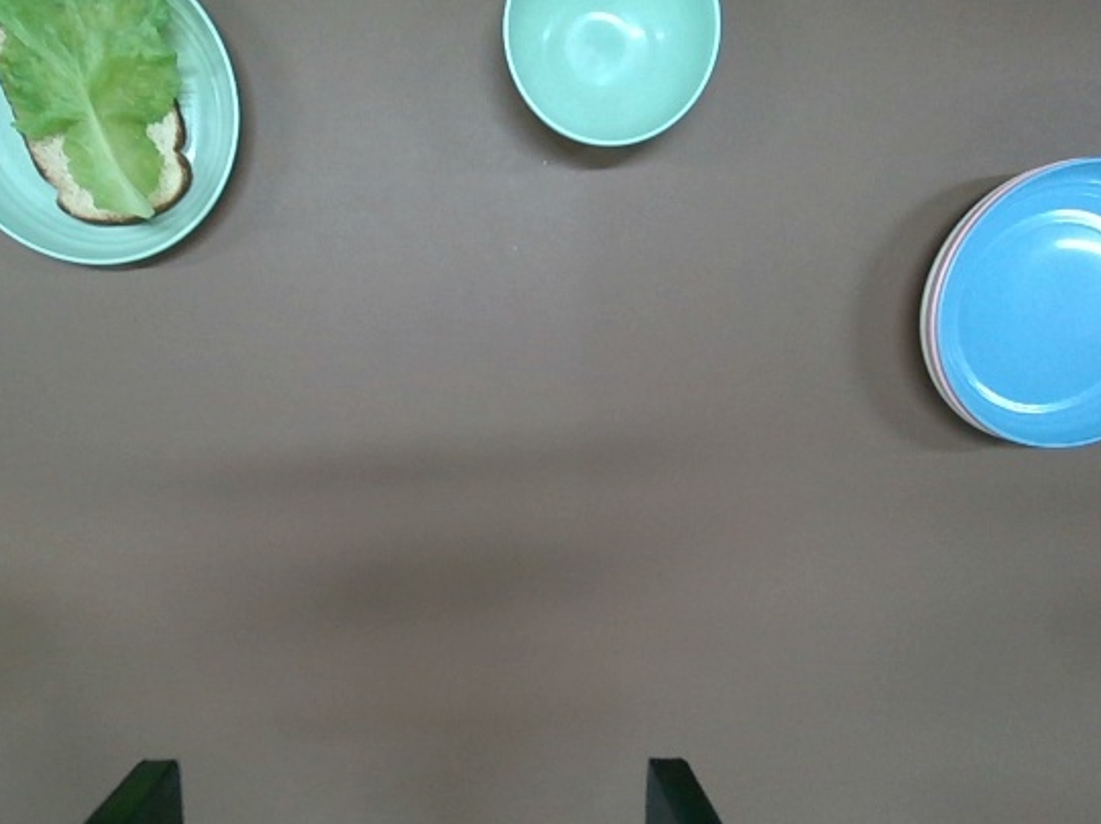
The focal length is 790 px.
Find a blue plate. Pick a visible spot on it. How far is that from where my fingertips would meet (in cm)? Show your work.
Where the fingertips would meet: at (416, 777), depth ≈ 16.4 cm
Blue plate: at (1022, 326), depth ≈ 57.2 cm
Ahead = object depth − fingertip depth = 57.2 − 16.4 = 40.8 cm
Right of the fingertips ≈ 41.8 cm
Down from the fingertips ≈ -17.4 cm
Total distance = √(ahead² + right² + down²) = √(40.8² + 41.8² + (-17.4)²) = 60.9 cm
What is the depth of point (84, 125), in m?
0.51
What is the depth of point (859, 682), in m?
0.65
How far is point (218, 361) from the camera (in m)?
0.57
